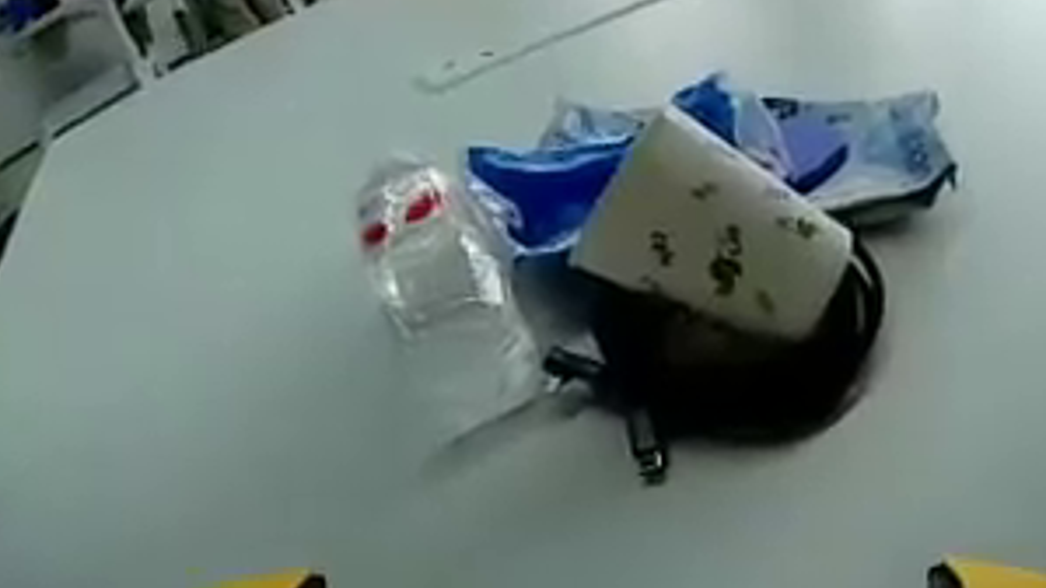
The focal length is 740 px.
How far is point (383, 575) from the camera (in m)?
0.221
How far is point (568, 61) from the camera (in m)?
0.556
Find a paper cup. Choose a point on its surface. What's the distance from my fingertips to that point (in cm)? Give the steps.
Where the fingertips would meet: at (614, 537), depth ≈ 12.4 cm
Paper cup: at (694, 225), depth ≈ 23.1 cm
Forward = object depth - fingertip depth = 23.1 - 12.4 = 10.7 cm
Right of the fingertips ≈ 2.3 cm
Down from the fingertips ≈ -5.9 cm
Total distance = sqrt(forward^2 + right^2 + down^2) = sqrt(10.7^2 + 2.3^2 + (-5.9)^2) = 12.4 cm
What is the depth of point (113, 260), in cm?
45.7
